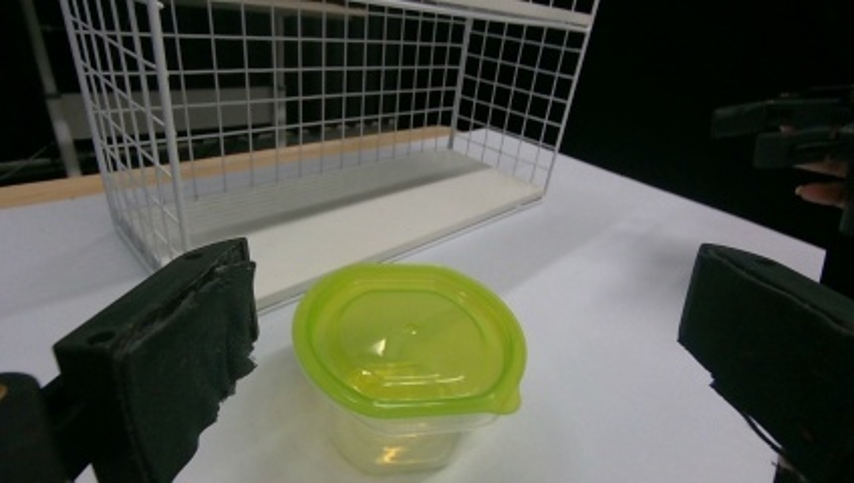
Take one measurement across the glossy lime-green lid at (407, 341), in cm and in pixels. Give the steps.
Physical span ≈ 10.1 cm
Opposite edges: (295, 341), (522, 341)
Span in pixels = 522 - 295 = 227 px
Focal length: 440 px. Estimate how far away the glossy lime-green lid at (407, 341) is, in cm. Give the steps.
Depth = focal length * physical span / span in pixels = 440 * 10.1 / 227 = 19.6 cm
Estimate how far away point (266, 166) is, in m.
0.47
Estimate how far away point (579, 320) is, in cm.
32.6
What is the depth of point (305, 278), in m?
0.30
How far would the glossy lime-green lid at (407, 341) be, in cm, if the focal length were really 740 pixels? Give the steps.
Depth = focal length * physical span / span in pixels = 740 * 10.1 / 227 = 32.9 cm
